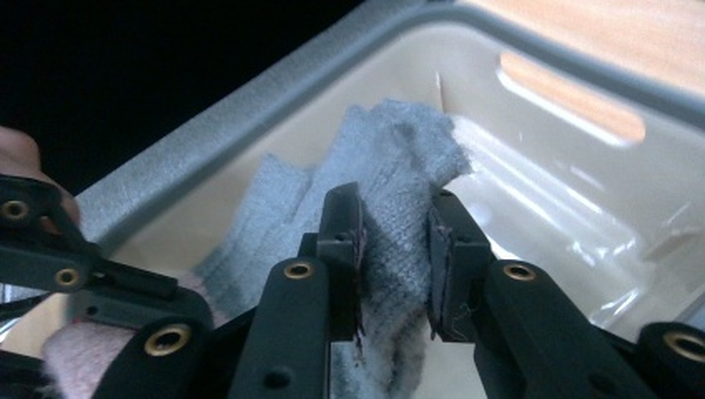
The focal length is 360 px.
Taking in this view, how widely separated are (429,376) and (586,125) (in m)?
0.152

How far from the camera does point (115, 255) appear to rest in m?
0.198

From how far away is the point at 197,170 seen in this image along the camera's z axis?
202mm

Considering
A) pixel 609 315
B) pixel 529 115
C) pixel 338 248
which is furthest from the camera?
pixel 529 115

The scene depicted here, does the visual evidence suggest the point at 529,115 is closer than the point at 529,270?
No

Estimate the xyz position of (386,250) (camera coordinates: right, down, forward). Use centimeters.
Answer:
(0.9, 1.3, 9.0)

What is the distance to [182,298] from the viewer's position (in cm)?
11.3

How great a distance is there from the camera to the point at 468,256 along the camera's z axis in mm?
74

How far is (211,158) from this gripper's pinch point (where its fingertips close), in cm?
12.9

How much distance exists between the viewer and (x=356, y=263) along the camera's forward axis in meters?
0.077

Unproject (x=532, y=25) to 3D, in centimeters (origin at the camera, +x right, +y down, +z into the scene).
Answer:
(15.1, -14.4, 29.9)

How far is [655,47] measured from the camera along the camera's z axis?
0.836ft

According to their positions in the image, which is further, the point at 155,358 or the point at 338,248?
the point at 338,248

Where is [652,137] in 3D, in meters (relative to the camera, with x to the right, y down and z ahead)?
(0.129, -0.027, 0.154)

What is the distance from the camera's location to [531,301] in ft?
0.202

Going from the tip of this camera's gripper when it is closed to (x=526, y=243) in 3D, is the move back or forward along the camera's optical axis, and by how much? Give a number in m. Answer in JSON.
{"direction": "forward", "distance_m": 0.098}

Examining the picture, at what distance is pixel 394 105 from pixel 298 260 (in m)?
0.082

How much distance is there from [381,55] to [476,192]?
0.106m

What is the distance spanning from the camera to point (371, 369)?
0.086 m

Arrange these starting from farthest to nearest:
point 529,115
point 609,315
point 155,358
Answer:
point 529,115 > point 609,315 > point 155,358

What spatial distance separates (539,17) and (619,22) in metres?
0.057

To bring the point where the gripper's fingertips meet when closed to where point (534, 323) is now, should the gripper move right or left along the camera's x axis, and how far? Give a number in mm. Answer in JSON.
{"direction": "right", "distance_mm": 20}

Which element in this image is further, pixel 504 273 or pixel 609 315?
pixel 609 315

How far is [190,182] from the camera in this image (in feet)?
0.664

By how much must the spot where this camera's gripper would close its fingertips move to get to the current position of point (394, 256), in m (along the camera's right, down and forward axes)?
(0.002, 0.008, -0.023)

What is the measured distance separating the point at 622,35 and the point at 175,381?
34.8 centimetres

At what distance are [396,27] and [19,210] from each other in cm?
20.0
